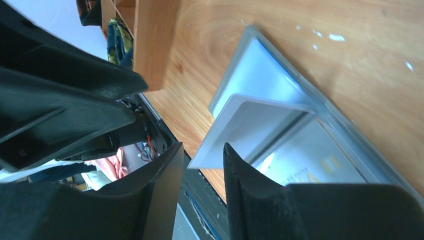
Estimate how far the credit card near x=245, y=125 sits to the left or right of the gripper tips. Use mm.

Something like 29 millimetres right.

